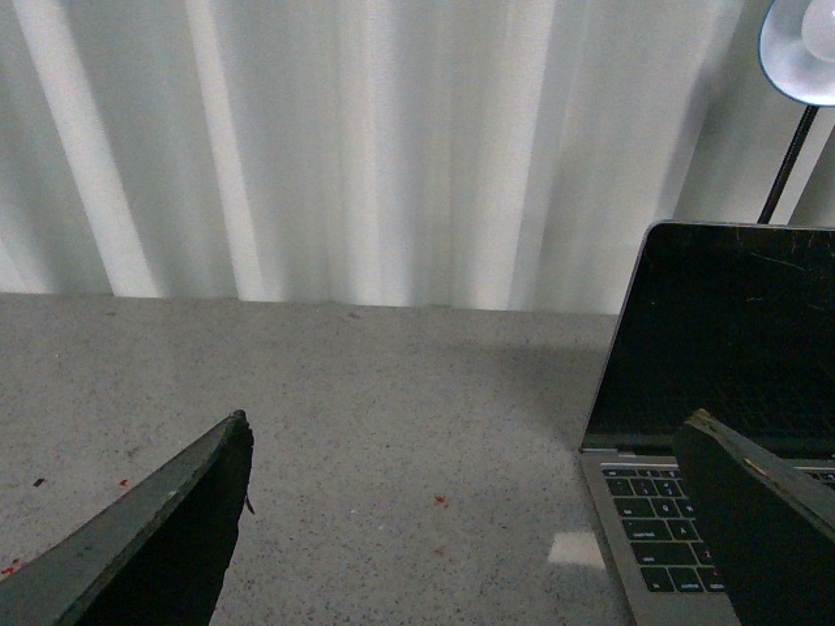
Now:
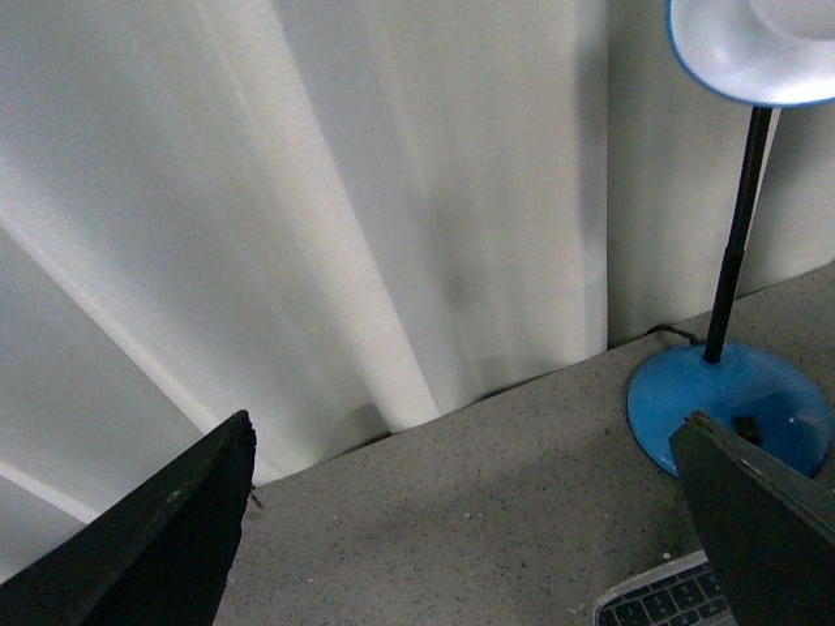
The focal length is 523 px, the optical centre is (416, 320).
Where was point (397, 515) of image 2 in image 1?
[462, 345]
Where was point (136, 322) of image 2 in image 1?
[377, 125]
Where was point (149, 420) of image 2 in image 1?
[323, 216]
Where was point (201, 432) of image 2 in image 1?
[350, 240]
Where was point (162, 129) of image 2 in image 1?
[456, 17]
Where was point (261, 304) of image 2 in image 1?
[441, 159]
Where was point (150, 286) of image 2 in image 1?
[396, 107]
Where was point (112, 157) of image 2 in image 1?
[424, 20]
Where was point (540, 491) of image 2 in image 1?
[570, 361]
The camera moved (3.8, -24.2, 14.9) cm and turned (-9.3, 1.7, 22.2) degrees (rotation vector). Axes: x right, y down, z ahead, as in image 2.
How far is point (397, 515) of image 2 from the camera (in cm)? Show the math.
Same point in image 1: (462, 345)
Lens distortion: small
With the camera's turn undone = (462, 345) rotated by (9.3, -1.7, -22.2) degrees = (437, 246)
Disparity in y = 246 − 515 = -269 px
Pixels from centre = 246 − 320 = -74 px
Depth = (focal length × move down − pixels from centre × move ahead) ÷ disparity = (523 × (-24.2) − (-74) × 14.9) ÷ (-269) = (-12656.6 − (-1102.6)) ÷ (-269) = -11554 ÷ (-269) = 43.0 cm
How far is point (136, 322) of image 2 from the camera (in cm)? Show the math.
Same point in image 1: (377, 125)
Lens distortion: small
With the camera's turn undone = (377, 125) rotated by (9.3, -1.7, -22.2) degrees = (265, 58)
Disparity in y = 58 − 322 = -264 px
Pixels from centre = 58 − 320 = -262 px
Depth = (focal length × move down − pixels from centre × move ahead) ÷ disparity = (523 × (-24.2) − (-262) × 14.9) ÷ (-264) = (-12656.6 − (-3903.8)) ÷ (-264) = -8752.8 ÷ (-264) = 33.2 cm
